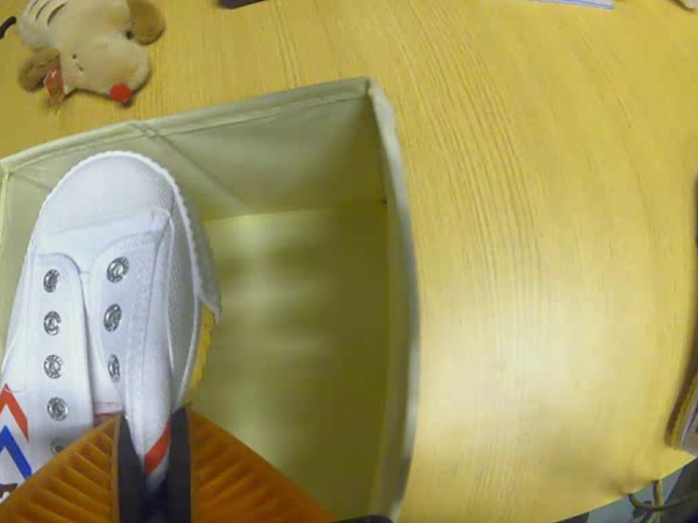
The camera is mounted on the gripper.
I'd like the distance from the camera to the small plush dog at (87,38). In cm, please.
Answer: About 31 cm.
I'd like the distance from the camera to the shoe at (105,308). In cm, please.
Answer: About 13 cm.
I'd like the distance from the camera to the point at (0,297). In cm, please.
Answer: About 17 cm.
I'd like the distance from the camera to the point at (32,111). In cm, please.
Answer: About 39 cm.
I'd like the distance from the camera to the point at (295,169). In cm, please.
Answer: About 23 cm.
